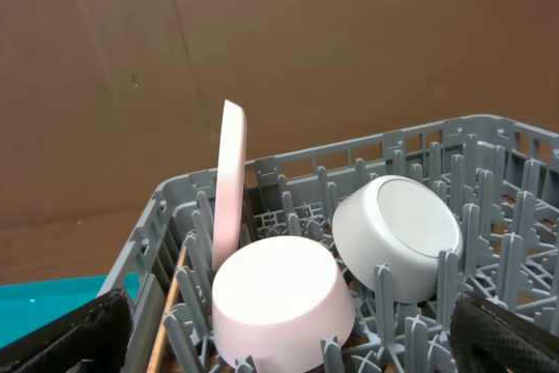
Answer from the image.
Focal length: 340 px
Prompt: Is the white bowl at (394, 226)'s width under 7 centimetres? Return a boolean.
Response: false

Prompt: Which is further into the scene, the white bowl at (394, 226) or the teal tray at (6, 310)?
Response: the teal tray

